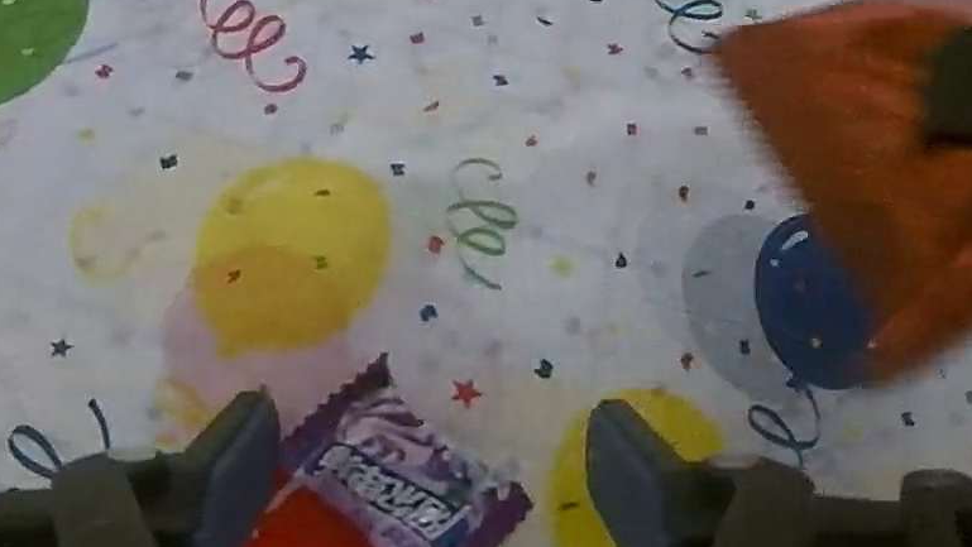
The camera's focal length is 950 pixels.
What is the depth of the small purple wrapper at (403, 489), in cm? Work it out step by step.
Real size ≈ 2.2 cm
Edge pixels: (361, 532), (451, 443)
Apparent size = √((451 − 361)² + (532 − 443)²) = 127 px
Depth = focal length × real size / apparent size = 950 × 2.2 / 127 = 16.5 cm
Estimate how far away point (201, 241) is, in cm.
18.3
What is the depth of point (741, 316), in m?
0.196
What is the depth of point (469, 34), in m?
0.225
